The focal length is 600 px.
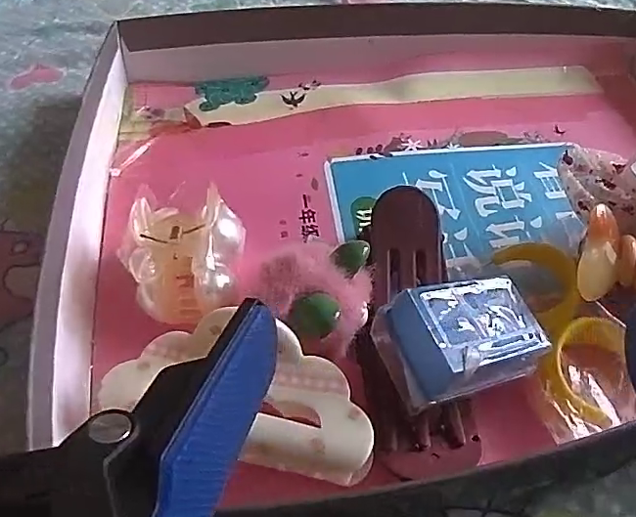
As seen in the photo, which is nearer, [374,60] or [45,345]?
[45,345]

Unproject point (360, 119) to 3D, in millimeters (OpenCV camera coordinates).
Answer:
(19, -64, 274)

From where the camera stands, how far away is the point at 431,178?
247 millimetres

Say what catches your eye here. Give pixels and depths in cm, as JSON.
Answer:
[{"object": "blue printed card", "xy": [449, 184], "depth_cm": 24.5}, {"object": "dark brown hair clip", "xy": [408, 241], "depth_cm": 20.1}, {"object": "blue foil-wrapped box", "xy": [464, 340], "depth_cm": 16.0}, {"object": "shallow box", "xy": [82, 223], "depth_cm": 21.2}]

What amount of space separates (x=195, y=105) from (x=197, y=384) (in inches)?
8.40

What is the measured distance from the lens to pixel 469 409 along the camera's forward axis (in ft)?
0.563

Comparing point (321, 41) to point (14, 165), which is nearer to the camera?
point (14, 165)

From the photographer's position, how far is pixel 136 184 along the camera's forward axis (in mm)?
247

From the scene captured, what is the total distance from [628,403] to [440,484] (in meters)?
0.079

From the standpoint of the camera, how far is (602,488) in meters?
0.161

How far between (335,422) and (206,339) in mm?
43

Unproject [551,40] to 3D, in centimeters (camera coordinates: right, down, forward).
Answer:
(12.7, -12.0, 30.0)

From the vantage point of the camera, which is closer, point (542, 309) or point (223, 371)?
point (223, 371)

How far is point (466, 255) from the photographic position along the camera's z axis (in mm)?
223

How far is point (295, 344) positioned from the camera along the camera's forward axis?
166mm

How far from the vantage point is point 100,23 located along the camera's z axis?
330mm

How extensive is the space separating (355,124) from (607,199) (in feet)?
0.400

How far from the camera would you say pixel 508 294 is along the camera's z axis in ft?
0.580
